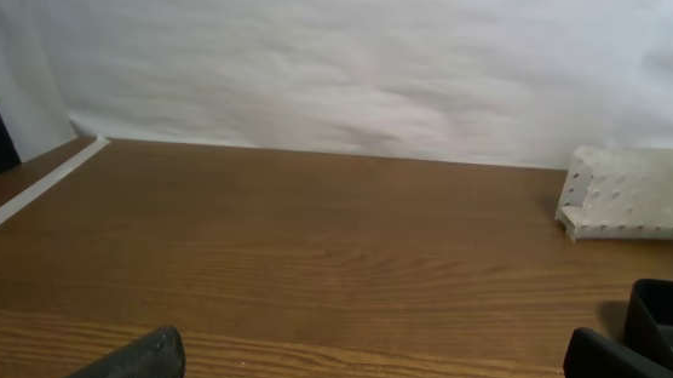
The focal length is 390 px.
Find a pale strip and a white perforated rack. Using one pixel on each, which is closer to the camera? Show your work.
Pale strip: pixel (50, 179), depth ~ 53.9 cm
White perforated rack: pixel (642, 193), depth ~ 42.2 cm
Compare the depths: 42.2 < 53.9
Closer: white perforated rack
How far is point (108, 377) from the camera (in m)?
0.073
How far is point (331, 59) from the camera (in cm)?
57.8
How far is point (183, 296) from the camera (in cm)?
35.2
